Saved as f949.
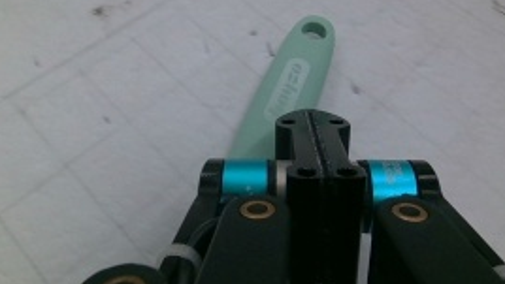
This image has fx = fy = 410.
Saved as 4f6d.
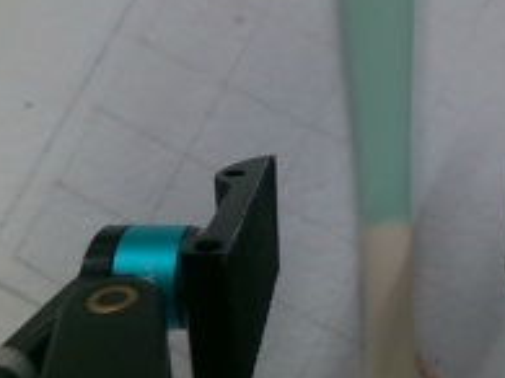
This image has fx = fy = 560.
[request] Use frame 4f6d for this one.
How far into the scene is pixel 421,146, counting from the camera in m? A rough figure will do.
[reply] 0.13 metres.
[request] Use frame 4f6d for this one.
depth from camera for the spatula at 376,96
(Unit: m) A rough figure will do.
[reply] 0.13 metres.
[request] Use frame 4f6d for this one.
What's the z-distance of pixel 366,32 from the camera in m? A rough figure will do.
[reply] 0.13 metres.
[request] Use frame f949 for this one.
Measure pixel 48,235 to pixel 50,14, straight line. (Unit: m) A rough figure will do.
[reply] 0.08 metres.
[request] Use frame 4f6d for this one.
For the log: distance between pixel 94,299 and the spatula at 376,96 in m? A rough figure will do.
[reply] 0.09 metres.
